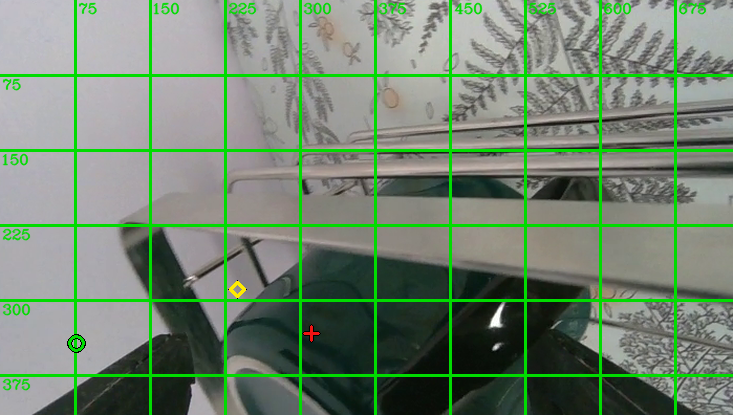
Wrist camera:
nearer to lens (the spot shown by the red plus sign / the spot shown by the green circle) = the spot shown by the red plus sign
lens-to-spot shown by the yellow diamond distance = 25.8 cm
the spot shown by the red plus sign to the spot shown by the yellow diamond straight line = 16.0 cm
